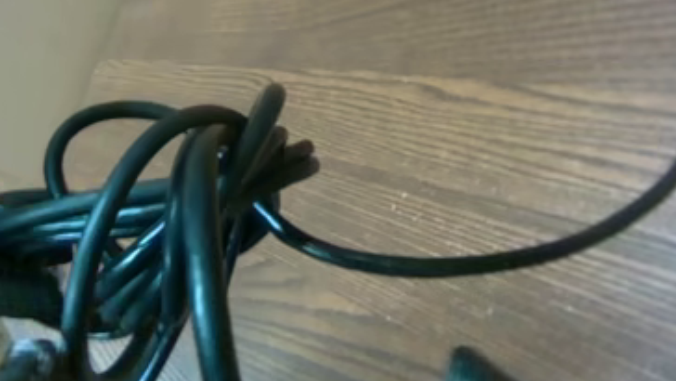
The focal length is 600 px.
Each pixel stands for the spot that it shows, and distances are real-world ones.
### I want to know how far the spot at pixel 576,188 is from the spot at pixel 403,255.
112 millimetres

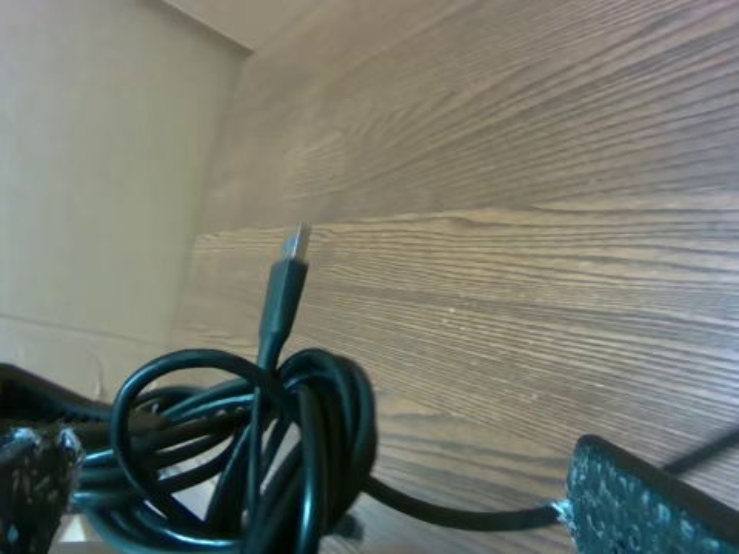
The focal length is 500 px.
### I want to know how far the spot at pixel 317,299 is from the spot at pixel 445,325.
198 millimetres

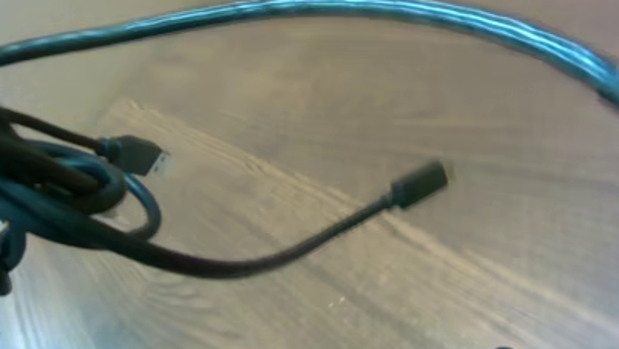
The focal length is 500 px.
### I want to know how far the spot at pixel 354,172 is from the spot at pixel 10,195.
429 millimetres

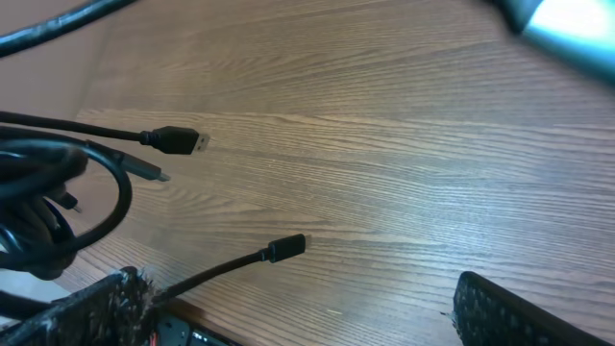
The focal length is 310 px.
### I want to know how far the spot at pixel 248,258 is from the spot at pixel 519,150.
402 millimetres

